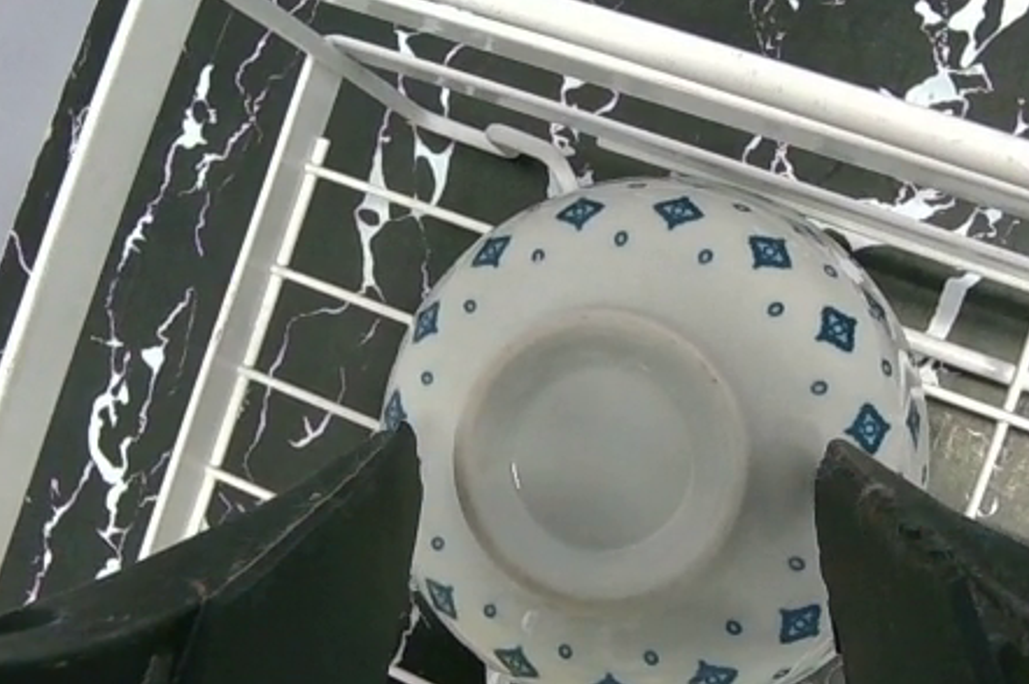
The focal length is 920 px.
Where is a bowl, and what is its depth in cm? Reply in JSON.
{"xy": [632, 373], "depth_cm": 14.4}
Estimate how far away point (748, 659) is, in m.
0.150
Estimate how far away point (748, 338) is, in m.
0.144
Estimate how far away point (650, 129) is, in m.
0.250
